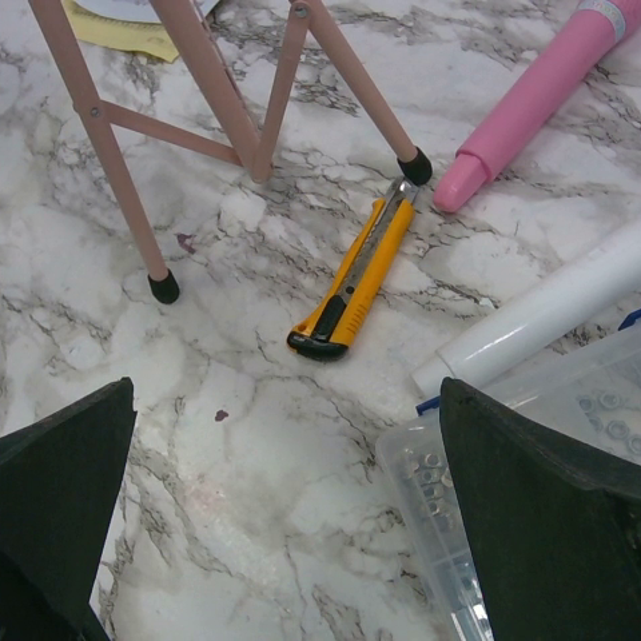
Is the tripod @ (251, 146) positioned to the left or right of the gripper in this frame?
left
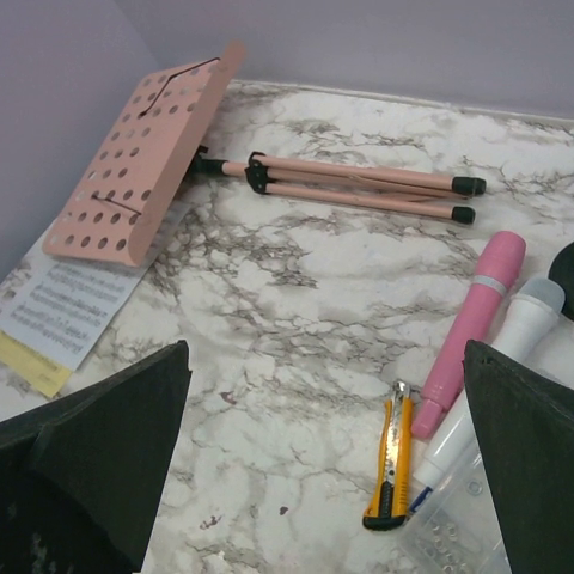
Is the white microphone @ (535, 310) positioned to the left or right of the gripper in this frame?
right
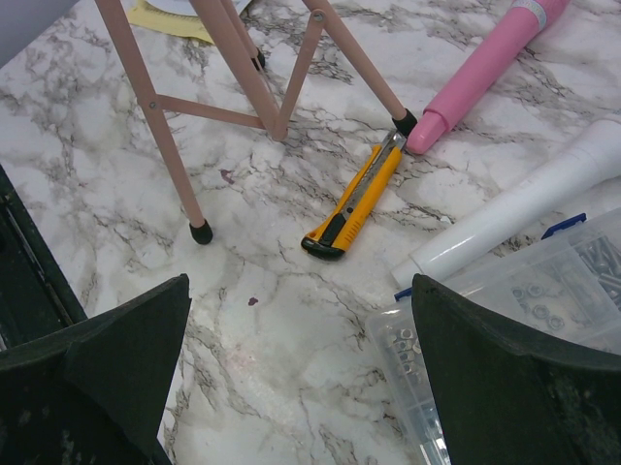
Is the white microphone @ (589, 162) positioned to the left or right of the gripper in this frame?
right
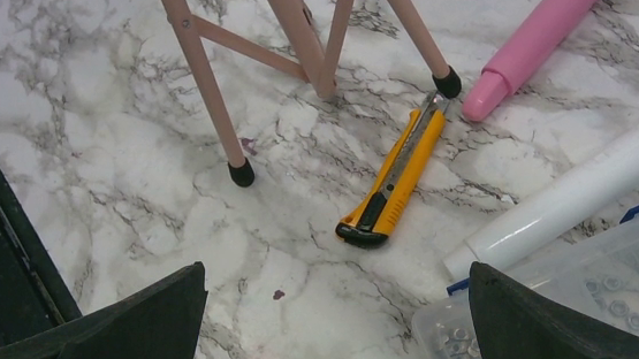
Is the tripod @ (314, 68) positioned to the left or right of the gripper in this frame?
left
